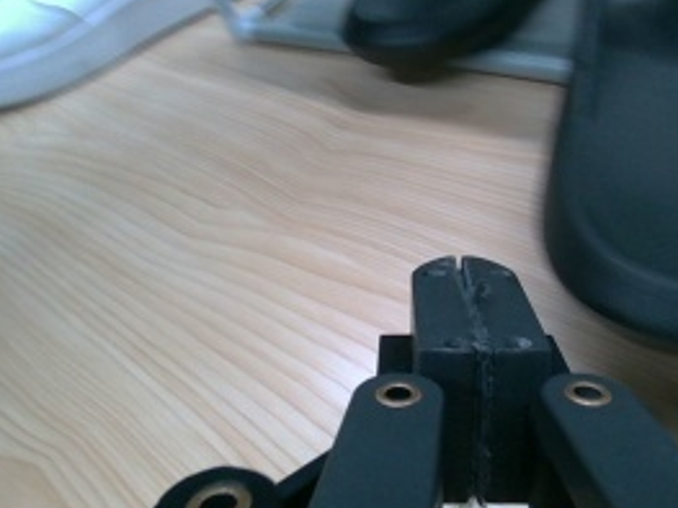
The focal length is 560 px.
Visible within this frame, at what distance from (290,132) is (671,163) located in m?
0.195

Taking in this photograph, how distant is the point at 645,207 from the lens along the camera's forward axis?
12.1 centimetres

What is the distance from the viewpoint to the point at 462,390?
0.253 feet

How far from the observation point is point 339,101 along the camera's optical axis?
0.293 meters

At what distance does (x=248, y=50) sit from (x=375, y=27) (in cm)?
14.6

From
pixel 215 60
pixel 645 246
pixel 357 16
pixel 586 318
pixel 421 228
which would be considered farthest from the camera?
pixel 215 60

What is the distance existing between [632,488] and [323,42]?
321mm

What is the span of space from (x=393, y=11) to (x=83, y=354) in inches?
7.63

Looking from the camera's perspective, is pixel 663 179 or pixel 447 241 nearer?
pixel 663 179

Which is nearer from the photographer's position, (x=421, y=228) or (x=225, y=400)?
(x=225, y=400)

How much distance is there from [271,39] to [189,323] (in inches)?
8.49

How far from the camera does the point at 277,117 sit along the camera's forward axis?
0.304 metres

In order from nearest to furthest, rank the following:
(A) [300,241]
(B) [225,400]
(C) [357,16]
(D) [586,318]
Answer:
(D) [586,318] < (B) [225,400] < (A) [300,241] < (C) [357,16]

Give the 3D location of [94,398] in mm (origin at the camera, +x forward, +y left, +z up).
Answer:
(212, 87, -52)

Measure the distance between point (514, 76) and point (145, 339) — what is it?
0.195 metres

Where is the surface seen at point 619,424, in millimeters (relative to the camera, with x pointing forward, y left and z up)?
(62, -33, -20)

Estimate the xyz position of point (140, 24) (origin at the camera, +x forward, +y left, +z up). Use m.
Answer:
(0.434, 0.142, 0.166)

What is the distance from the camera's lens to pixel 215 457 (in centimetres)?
17.6

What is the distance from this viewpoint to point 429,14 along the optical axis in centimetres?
24.4

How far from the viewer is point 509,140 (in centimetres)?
22.5

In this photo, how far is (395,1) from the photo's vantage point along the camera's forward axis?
26.0 centimetres

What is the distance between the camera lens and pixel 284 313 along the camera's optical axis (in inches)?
8.10

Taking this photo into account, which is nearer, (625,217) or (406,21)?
(625,217)
